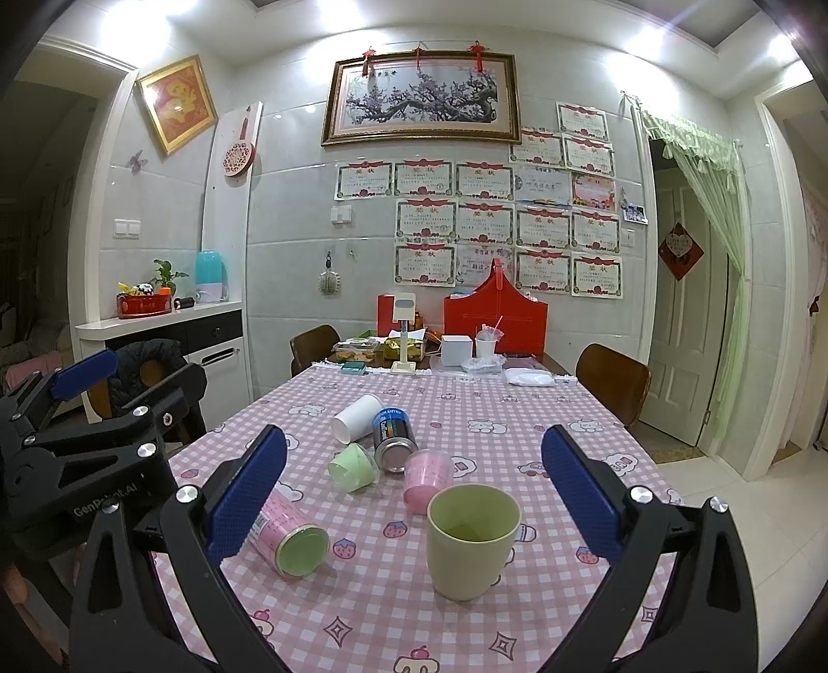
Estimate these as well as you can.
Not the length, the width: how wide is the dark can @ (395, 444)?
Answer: I'd say 57 mm.
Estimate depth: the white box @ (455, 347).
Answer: That's 1035 mm.
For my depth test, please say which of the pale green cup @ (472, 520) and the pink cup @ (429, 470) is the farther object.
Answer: That's the pink cup.
